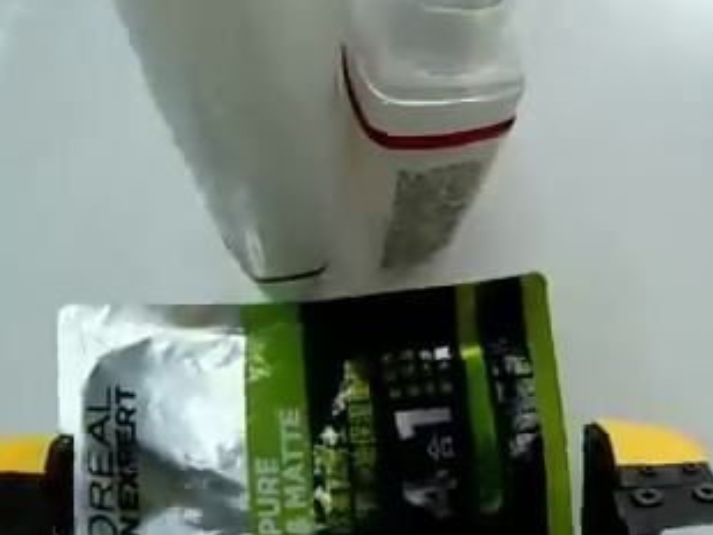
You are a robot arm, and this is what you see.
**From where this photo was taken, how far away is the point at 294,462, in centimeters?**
12.9 cm.

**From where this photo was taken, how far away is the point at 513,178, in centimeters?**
16.8 cm.

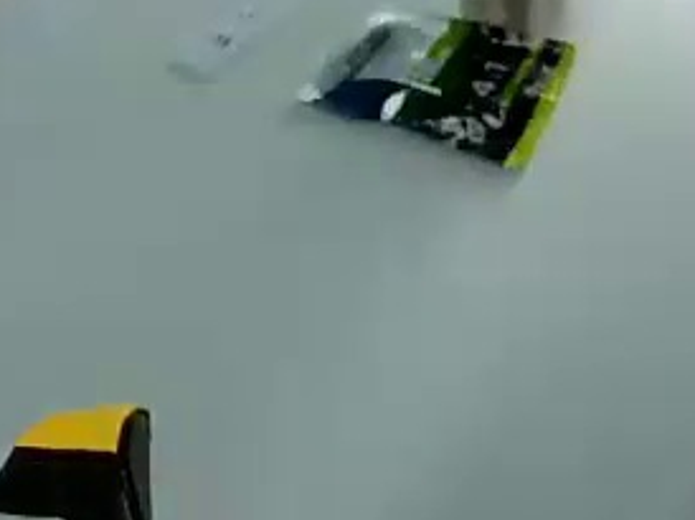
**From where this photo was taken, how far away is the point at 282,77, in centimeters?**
36.8 cm.

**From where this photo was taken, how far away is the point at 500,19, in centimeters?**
32.7 cm.

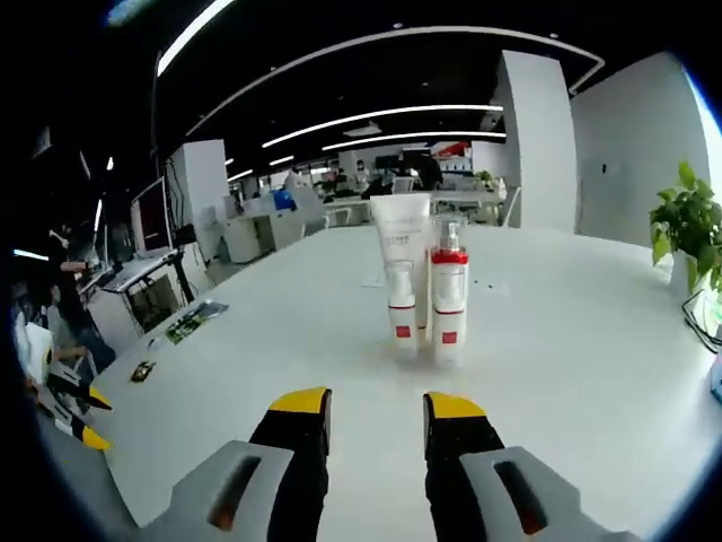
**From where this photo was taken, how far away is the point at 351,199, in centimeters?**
272.2 cm.

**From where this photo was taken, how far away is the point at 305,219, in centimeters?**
206.8 cm.

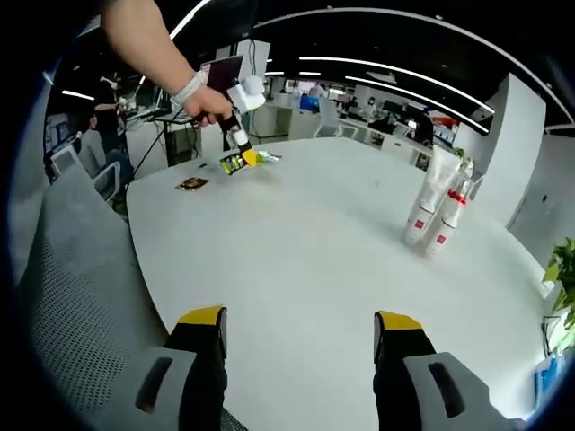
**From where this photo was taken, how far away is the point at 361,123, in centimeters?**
241.9 cm.

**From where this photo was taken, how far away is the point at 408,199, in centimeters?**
48.6 cm.

